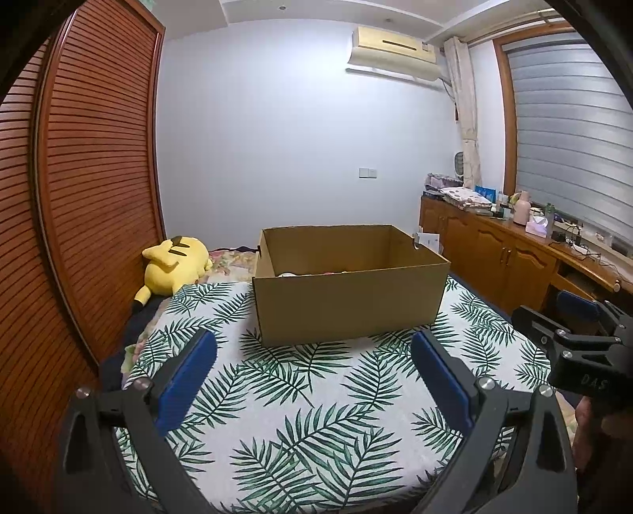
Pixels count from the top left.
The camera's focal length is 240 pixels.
<question>Locate the bed and estimate the distance from the camera (cm).</question>
<answer>(317, 415), 24.6 centimetres</answer>
<question>is there an open brown cardboard box here</question>
<answer>yep</answer>
